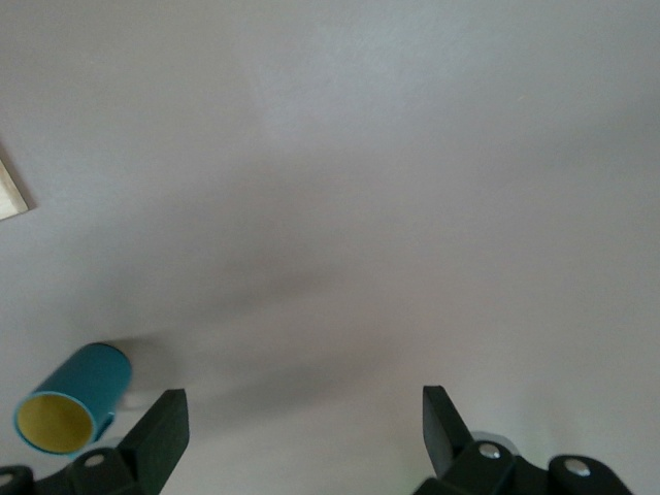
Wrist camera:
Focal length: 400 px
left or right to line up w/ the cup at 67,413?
Left.
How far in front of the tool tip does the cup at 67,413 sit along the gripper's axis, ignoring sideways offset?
27.5 centimetres.
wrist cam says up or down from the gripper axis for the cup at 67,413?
Down.
